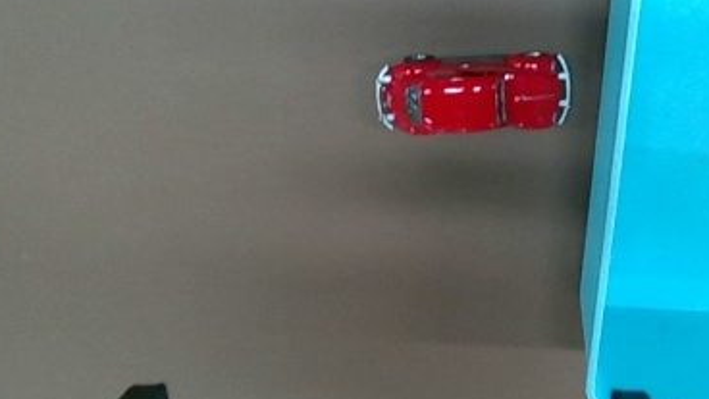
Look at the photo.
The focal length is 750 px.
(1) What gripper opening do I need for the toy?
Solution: 1.7 in
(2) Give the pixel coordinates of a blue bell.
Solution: not in this picture
